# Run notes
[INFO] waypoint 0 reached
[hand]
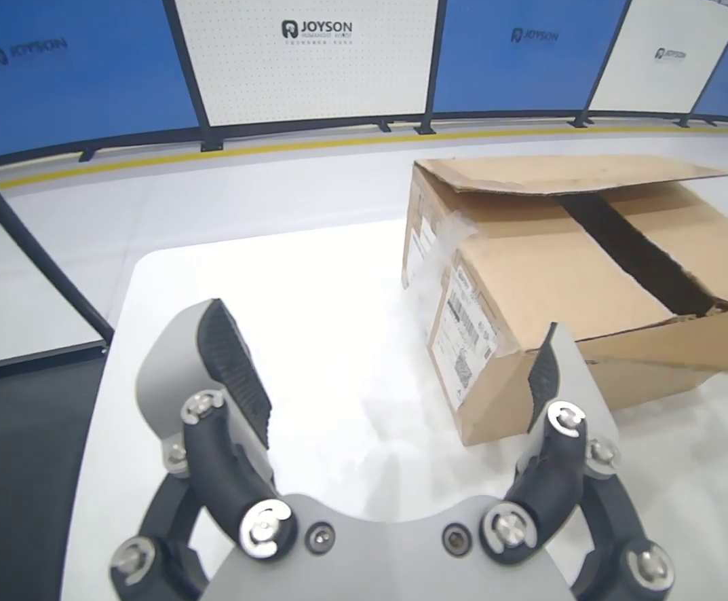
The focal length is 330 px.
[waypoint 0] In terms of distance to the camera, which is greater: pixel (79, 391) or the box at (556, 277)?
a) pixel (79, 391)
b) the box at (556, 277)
a
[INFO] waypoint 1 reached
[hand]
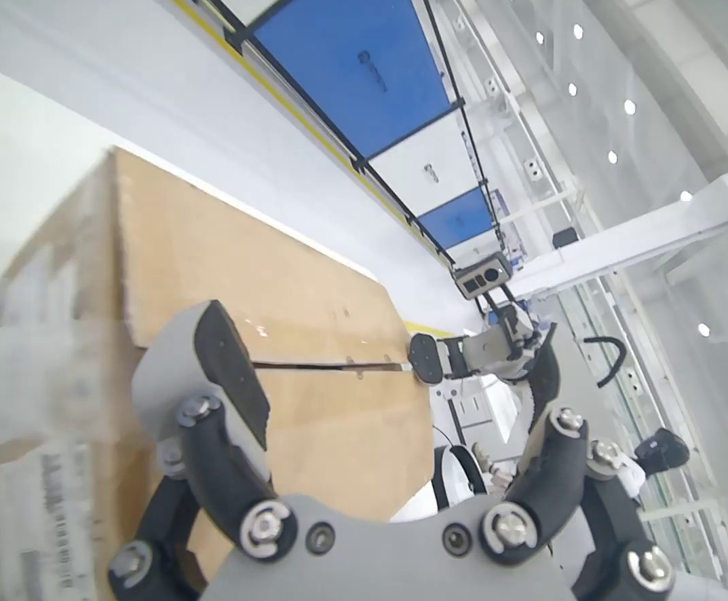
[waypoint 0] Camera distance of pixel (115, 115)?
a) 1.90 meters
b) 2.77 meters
a
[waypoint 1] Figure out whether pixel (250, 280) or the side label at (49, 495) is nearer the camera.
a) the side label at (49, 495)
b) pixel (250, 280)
a
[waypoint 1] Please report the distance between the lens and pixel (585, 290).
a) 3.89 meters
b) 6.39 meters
b
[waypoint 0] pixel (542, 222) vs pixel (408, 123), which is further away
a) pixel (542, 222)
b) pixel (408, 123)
b
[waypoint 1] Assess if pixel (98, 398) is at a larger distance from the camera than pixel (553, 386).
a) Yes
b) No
a
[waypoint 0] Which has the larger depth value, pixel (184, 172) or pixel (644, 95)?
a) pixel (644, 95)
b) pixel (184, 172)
a
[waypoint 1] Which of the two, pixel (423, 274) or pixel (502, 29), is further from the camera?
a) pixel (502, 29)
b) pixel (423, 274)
a
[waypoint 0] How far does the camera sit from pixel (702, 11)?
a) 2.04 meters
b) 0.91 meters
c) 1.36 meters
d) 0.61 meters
a
